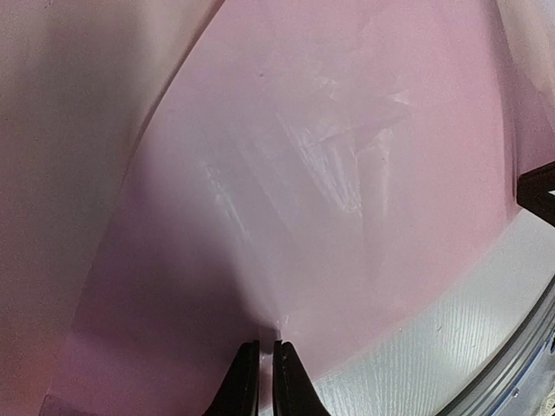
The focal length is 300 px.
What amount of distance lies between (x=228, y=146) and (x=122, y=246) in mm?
42

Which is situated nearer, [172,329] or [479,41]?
[172,329]

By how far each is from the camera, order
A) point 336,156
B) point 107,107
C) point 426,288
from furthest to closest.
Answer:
1. point 426,288
2. point 336,156
3. point 107,107

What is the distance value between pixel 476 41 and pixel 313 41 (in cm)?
11.9

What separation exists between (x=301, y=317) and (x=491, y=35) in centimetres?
20.2

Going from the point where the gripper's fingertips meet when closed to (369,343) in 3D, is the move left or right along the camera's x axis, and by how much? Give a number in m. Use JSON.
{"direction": "right", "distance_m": 0.043}

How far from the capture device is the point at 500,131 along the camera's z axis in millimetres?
139

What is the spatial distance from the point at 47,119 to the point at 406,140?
12.6 centimetres

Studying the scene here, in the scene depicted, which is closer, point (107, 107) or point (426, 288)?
point (107, 107)

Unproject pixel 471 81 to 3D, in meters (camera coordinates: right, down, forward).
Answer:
(0.108, -0.065, 0.124)

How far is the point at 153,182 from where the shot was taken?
0.254 feet

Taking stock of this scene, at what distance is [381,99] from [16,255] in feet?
0.443

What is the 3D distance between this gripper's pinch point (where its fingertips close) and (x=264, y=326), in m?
0.010

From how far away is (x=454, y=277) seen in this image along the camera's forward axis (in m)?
0.134

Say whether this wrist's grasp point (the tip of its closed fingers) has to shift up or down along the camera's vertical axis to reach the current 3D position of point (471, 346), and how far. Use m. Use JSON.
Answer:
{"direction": "down", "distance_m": 0.048}

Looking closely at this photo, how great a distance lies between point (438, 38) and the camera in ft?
0.371

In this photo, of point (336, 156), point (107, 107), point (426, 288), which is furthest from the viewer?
point (426, 288)

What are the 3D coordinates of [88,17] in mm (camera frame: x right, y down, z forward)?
(-55, -56, 65)

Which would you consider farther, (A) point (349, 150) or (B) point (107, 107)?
(A) point (349, 150)

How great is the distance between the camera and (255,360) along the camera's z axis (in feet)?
0.270

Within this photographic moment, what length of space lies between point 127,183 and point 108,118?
0.063 feet

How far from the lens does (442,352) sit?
14.0 cm

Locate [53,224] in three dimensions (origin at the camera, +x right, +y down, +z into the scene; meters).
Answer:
(-0.062, 0.006, 0.069)

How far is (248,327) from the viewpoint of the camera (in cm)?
9.3

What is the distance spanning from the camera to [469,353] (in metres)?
0.156

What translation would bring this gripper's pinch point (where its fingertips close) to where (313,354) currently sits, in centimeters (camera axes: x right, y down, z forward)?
(1.7, 0.7, 1.0)

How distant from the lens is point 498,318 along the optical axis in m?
0.168
